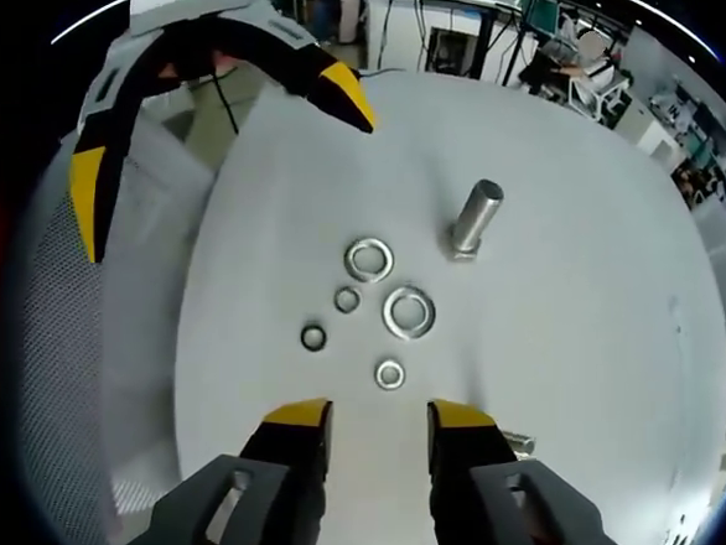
<question>Of the point at 208,264 and the point at 342,133, which lies nearer to the camera?</question>
<answer>point at 208,264</answer>
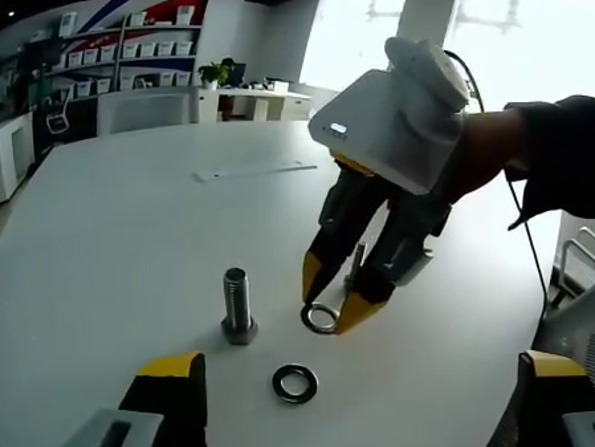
<question>Of the point at 468,394 and the point at 235,17, which lies nearer to the camera?</question>
<answer>point at 468,394</answer>
